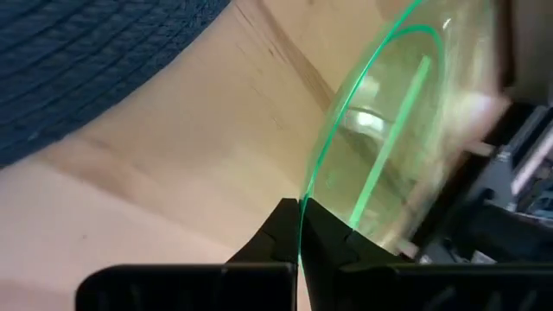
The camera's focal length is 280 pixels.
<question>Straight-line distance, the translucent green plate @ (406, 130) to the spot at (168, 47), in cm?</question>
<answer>16.0 centimetres</answer>
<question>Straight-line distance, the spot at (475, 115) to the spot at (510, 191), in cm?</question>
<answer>9.0 centimetres</answer>
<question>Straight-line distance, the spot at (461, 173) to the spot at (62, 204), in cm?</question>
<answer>28.9 centimetres</answer>
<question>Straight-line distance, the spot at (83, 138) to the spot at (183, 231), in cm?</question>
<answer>5.6 centimetres</answer>
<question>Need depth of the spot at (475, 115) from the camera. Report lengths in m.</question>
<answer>0.239 metres</answer>
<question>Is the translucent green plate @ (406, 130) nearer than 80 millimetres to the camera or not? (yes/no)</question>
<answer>no</answer>
